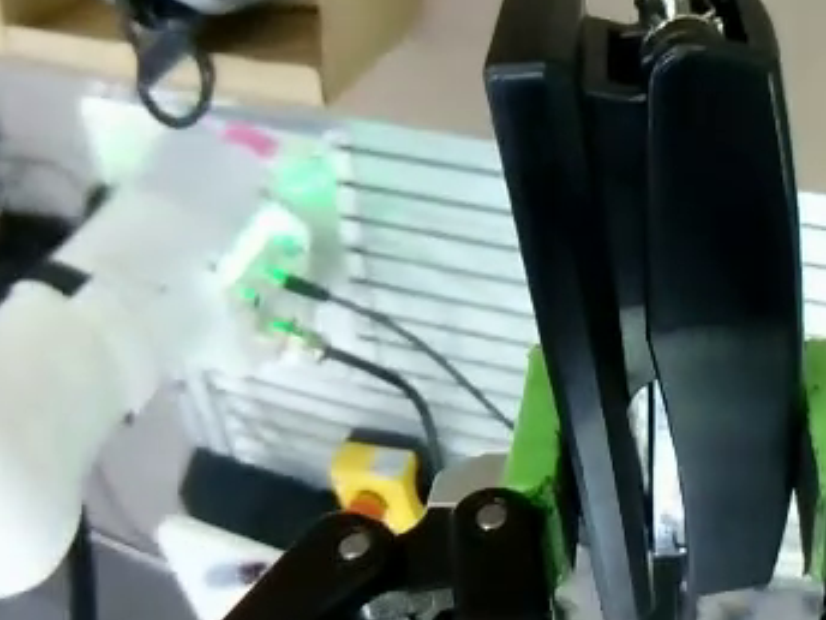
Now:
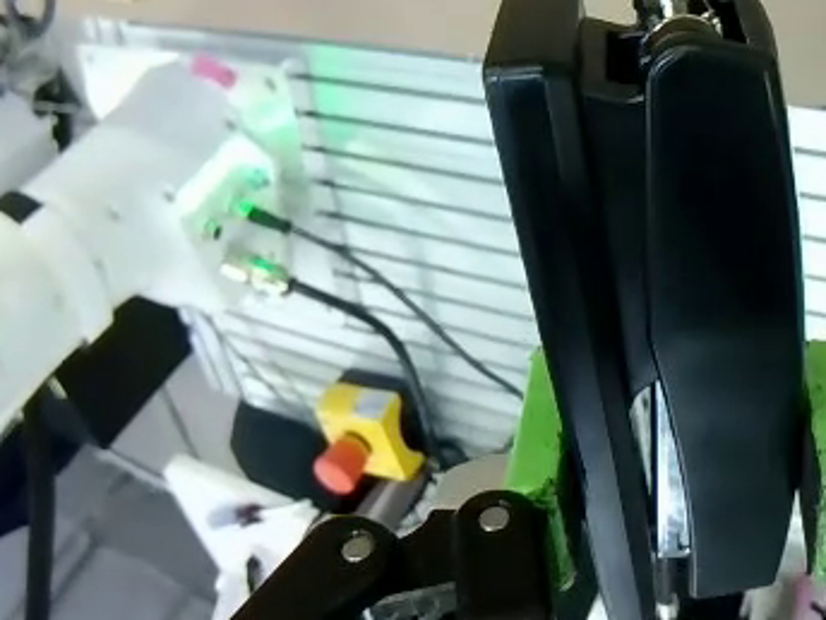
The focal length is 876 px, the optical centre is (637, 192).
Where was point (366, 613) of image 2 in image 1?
on the gripper
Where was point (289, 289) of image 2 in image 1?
[324, 355]
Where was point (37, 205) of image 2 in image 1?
[84, 277]
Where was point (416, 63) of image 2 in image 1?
[473, 142]
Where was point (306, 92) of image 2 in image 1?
[348, 163]
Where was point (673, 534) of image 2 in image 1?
moved
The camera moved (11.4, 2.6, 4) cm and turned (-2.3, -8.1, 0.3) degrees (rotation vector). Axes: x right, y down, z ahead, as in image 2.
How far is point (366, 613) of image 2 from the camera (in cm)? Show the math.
Match in image 1: it moves with the camera, so can't triangulate
Depth ≈ 9.1 cm
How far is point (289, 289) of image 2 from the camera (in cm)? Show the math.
Match in image 1: (324, 355)
Lens distortion: too large to triangulate
Depth ≈ 61.5 cm
